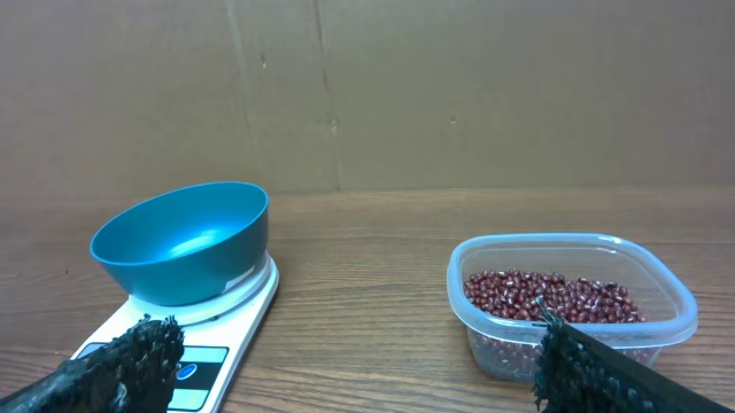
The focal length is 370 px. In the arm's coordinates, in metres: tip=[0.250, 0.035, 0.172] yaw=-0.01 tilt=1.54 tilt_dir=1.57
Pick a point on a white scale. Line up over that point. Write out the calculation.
White scale: pixel (221, 321)
Going straight down, the gripper lands: below the image
Error right in the image ≈ -0.150 m
Error up in the image ≈ 0.189 m
Image right, in the arm's axes = (cos(yaw), sin(yaw)) = (cos(-0.01), sin(-0.01)) = (1.000, -0.010)
Image up, in the arm's axes = (-sin(yaw), cos(yaw)) = (0.010, 1.000)
Move = error right · image right + error up · image up = -0.150 · (1.000, -0.010) + 0.189 · (0.010, 1.000) = (-0.148, 0.191) m
Target = tip + move = (0.250, 0.035) + (-0.148, 0.191) = (0.102, 0.226) m
Distance to move = √((-0.148)² + 0.191²) = 0.242 m
Lined up to begin with (within 0.02 m)? 0.242 ≥ 0.02, so no
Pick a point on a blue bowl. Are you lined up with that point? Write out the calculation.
Blue bowl: pixel (185, 241)
Going straight down, the gripper lands: below the image
Error right in the image ≈ -0.228 m
Error up in the image ≈ 0.301 m
Image right, in the arm's axes = (cos(yaw), sin(yaw)) = (cos(-0.01), sin(-0.01)) = (1.000, -0.010)
Image up, in the arm's axes = (-sin(yaw), cos(yaw)) = (0.010, 1.000)
Move = error right · image right + error up · image up = -0.228 · (1.000, -0.010) + 0.301 · (0.010, 1.000) = (-0.225, 0.303) m
Target = tip + move = (0.250, 0.035) + (-0.225, 0.303) = (0.025, 0.338) m
Distance to move = √((-0.225)² + 0.303²) = 0.377 m
Lined up (within 0.02 m)? 0.377 ≥ 0.02, so no
